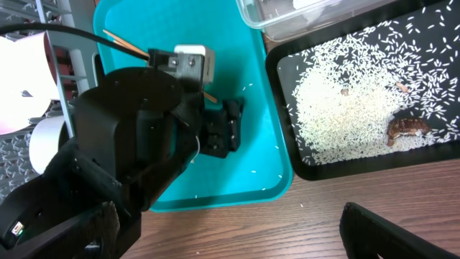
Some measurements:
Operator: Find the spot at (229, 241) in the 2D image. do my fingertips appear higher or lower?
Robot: Higher.
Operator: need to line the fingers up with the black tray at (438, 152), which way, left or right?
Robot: Right.
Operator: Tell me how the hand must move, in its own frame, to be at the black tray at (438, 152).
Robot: 253 mm to the right, then 70 mm down, then 172 mm forward.
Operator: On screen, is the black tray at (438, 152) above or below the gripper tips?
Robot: Above.
